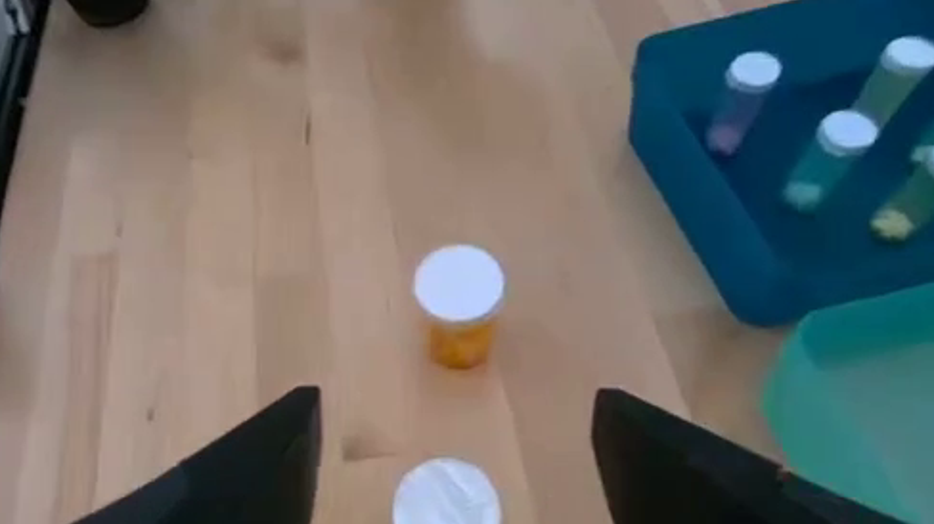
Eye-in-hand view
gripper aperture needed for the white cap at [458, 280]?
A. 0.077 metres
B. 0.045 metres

B. 0.045 metres

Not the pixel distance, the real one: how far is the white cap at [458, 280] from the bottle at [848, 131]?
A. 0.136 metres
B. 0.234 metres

B. 0.234 metres

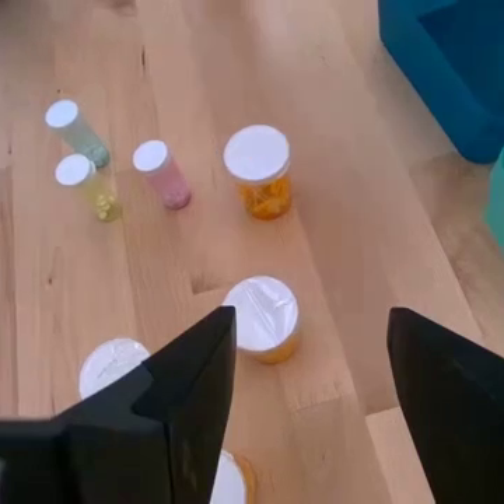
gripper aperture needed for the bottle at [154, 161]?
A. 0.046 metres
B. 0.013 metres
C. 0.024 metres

C. 0.024 metres

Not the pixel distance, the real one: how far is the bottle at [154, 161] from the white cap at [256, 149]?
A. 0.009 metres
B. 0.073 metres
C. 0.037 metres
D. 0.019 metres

B. 0.073 metres

